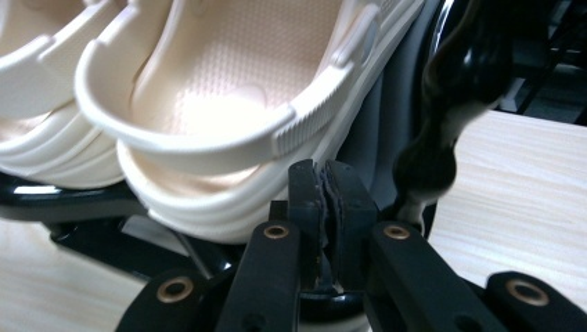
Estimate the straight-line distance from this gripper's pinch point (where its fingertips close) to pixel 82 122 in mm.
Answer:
116

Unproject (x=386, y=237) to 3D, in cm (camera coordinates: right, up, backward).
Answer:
(2.1, -1.6, -6.8)

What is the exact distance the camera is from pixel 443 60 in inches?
2.49

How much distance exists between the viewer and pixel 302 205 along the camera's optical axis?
0.077 metres

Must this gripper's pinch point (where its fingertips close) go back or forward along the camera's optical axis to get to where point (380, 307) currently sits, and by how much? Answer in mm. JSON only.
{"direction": "back", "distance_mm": 46}

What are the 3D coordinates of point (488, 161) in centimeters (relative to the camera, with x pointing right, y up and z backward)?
(22.6, 0.6, -34.5)

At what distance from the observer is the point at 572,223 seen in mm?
282

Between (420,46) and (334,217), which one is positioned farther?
(420,46)

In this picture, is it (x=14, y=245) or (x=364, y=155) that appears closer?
(x=364, y=155)

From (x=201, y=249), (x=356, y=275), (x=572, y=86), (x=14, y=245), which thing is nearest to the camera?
(x=356, y=275)

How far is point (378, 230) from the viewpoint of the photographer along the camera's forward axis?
72mm

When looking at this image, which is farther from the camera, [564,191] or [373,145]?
[564,191]

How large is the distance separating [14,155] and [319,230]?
6.21 inches

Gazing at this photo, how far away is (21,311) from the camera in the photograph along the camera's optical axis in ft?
0.752

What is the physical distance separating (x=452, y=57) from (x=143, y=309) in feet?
0.247

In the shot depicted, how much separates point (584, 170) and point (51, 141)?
0.480 metres

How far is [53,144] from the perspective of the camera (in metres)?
0.143

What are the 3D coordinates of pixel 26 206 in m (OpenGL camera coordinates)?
(-0.150, -0.023, -0.169)

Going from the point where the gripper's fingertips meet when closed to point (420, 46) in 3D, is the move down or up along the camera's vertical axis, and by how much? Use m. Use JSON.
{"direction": "up", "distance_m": 0.083}

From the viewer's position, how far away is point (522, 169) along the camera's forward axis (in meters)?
0.335

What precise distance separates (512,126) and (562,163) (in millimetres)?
74

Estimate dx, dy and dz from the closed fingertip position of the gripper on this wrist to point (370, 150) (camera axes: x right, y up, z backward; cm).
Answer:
(3.3, 1.7, -4.9)

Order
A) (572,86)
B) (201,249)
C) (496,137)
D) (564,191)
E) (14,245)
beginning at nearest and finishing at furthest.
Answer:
1. (201,249)
2. (14,245)
3. (564,191)
4. (496,137)
5. (572,86)

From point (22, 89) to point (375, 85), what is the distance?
0.572 feet

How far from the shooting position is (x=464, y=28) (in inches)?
2.33

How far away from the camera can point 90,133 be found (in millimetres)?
146

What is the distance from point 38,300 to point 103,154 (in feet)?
0.567
